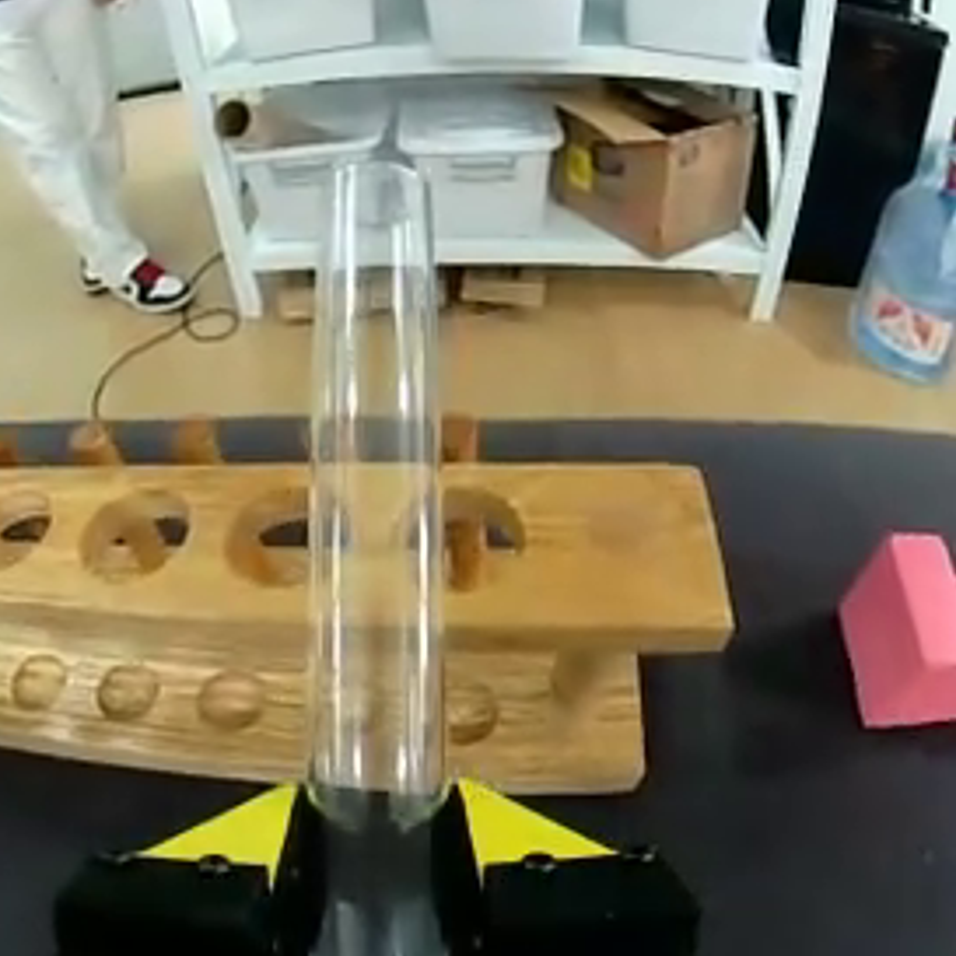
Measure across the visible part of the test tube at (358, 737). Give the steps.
True size: about 2.1 cm
Edge pixels: (313, 737), (442, 737)
Size in the image = 442 - 313 = 129 px
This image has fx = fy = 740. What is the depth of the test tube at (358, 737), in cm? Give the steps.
Distance = focal length * true size / size in the image = 740 * 2.1 / 129 = 12.0 cm
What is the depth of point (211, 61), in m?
1.154
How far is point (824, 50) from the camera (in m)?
0.953
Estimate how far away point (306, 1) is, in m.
1.019
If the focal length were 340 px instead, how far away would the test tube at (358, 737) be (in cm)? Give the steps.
Distance = focal length * true size / size in the image = 340 * 2.1 / 129 = 5.5 cm
